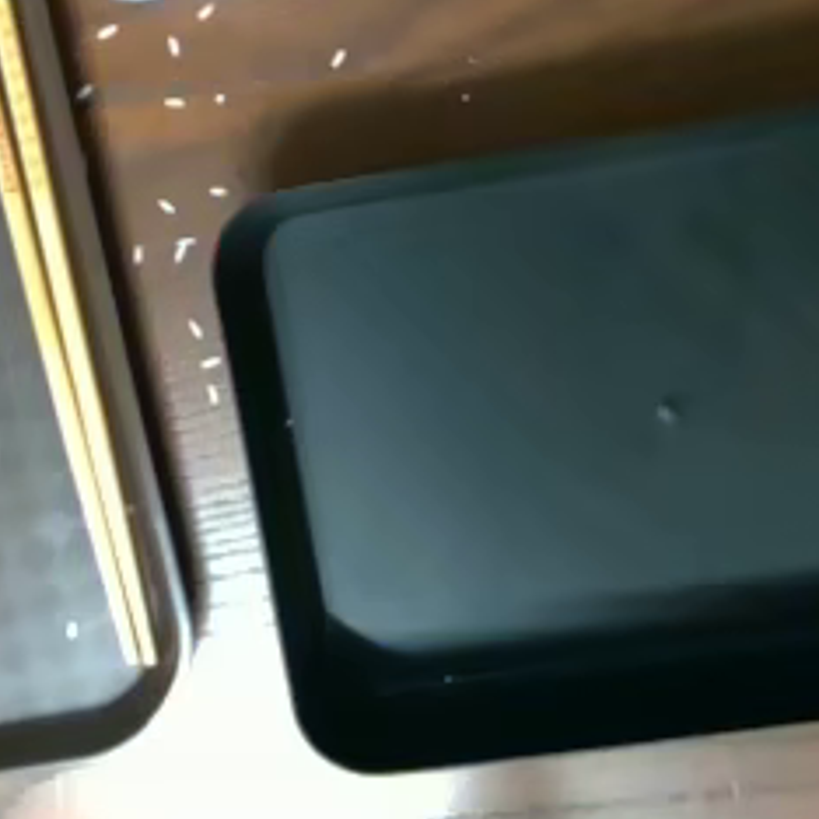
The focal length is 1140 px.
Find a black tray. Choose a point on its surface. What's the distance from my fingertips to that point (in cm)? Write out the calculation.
Where the fingertips would meet: at (319, 729), depth: about 9.5 cm
Black tray: at (708, 421), depth: about 36.9 cm
Ahead = object depth - fingertip depth = 36.9 - 9.5 = 27.4 cm
Right of the fingertips: about 12.6 cm
Down from the fingertips: about 0.1 cm
Total distance = sqrt(ahead^2 + right^2 + down^2) = sqrt(27.4^2 + 12.6^2 + 0.1^2) = 30.2 cm
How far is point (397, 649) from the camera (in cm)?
38.9
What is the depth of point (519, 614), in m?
0.384
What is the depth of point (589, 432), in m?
0.373
